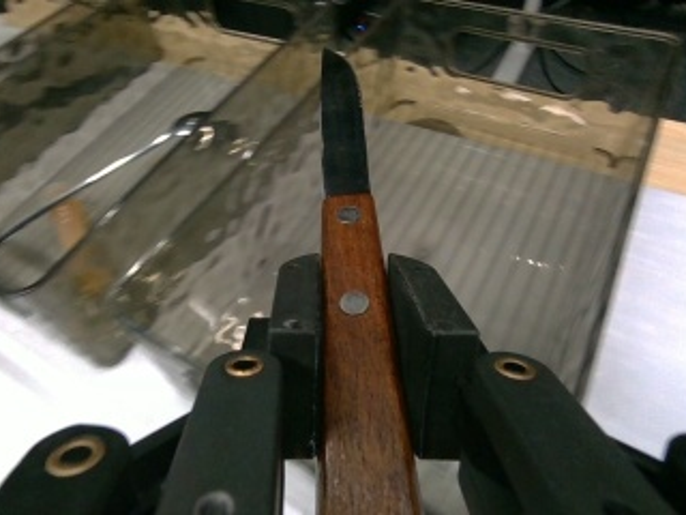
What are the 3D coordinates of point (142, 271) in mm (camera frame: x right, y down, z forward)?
(-78, 5, 175)

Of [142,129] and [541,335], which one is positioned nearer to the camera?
[541,335]

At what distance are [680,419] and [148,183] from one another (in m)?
0.252

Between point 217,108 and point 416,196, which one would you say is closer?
point 217,108

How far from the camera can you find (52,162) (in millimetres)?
325

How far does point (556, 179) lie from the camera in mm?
292

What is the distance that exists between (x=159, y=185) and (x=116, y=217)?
0.027 meters

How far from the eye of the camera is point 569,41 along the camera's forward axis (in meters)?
0.268

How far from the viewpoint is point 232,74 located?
379 mm

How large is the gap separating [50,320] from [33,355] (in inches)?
2.40

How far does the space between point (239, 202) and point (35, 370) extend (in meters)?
0.143

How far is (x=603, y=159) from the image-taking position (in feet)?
0.979

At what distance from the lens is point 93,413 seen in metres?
0.218

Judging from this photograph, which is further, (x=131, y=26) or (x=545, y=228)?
(x=131, y=26)

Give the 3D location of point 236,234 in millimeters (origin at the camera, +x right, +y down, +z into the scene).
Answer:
(-52, -11, 226)

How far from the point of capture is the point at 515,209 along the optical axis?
0.280m

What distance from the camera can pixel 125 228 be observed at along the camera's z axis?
0.204m

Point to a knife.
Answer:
(346, 247)
